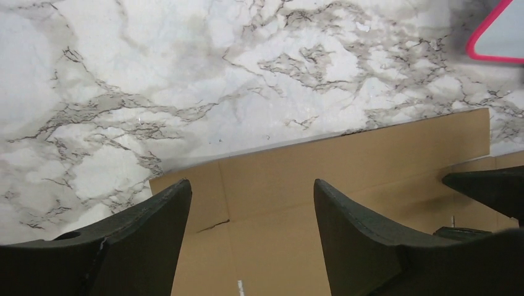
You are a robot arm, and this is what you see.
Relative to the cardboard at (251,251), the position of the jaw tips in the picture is higher.
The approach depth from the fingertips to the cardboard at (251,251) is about 0.4 in.
